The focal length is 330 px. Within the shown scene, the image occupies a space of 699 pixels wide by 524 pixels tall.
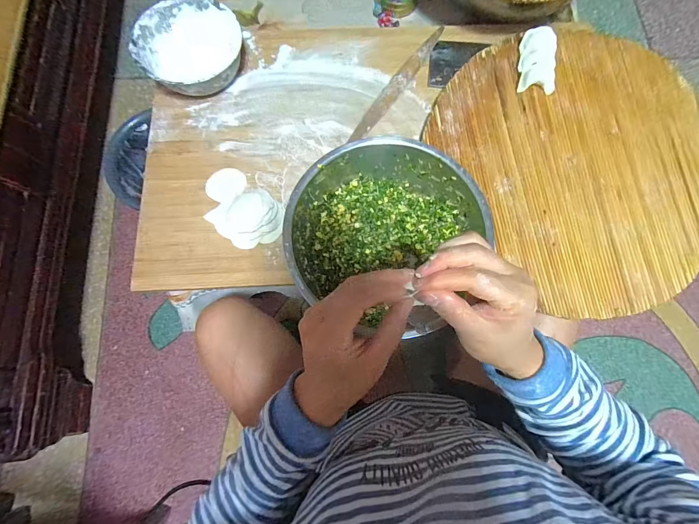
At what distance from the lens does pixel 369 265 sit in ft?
1.390

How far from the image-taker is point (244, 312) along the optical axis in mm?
542

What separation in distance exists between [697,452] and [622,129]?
0.947 meters

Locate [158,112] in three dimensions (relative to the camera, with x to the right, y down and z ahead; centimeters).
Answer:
(-30.8, -24.3, 54.0)

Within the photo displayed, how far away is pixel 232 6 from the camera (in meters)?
0.609

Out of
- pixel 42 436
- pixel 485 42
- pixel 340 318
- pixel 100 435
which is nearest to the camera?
pixel 340 318

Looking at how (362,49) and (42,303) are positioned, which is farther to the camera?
(42,303)

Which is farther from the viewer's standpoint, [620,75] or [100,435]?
[100,435]

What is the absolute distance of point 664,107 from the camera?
1.614ft

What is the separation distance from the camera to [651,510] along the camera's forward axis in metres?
0.241

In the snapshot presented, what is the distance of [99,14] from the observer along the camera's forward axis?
1.054 metres

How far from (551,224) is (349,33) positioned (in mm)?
471

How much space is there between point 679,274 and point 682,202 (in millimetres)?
109

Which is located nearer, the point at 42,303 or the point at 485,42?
the point at 485,42

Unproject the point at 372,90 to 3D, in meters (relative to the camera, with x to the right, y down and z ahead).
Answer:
(0.040, -0.289, 0.546)

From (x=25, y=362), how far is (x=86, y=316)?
212 mm

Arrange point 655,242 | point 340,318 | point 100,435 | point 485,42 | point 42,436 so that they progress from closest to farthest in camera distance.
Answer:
point 340,318 < point 655,242 < point 485,42 < point 42,436 < point 100,435

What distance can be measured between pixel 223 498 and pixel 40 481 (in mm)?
941

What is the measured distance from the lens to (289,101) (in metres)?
0.537

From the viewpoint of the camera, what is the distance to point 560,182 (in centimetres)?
48.4

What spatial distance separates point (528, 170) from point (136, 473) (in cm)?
113.3

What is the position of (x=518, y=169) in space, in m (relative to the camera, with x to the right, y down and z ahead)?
(0.258, -0.142, 0.491)

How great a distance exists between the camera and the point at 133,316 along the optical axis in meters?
0.973
